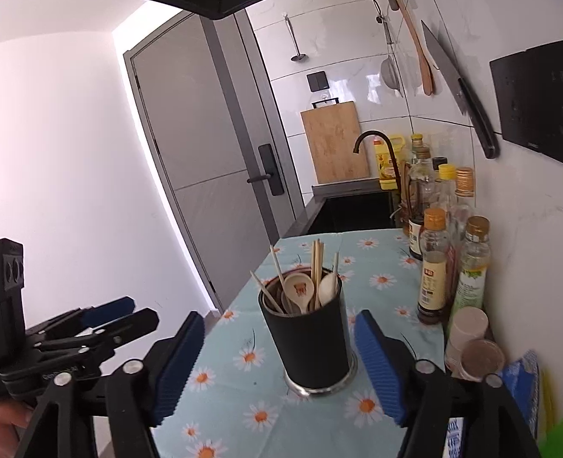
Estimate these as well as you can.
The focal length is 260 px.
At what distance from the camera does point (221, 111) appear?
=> 1.31 m
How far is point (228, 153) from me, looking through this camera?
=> 1.41 m
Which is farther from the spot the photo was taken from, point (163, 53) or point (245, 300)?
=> point (163, 53)
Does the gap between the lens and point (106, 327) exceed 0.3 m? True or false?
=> false
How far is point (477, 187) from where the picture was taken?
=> 0.33 m
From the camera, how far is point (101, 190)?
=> 1.27 m
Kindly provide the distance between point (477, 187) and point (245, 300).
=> 0.55 m
